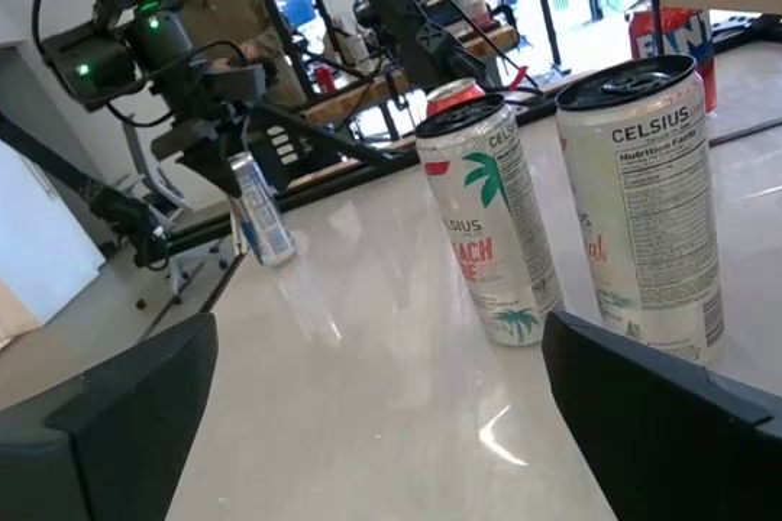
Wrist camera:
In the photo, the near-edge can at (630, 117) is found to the right of the gripper.
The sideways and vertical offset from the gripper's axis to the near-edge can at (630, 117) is 11.0 centimetres right and 4.3 centimetres up.
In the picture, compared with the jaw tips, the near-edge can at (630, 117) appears higher.
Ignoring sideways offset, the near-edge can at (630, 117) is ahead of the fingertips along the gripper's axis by 11.0 centimetres.
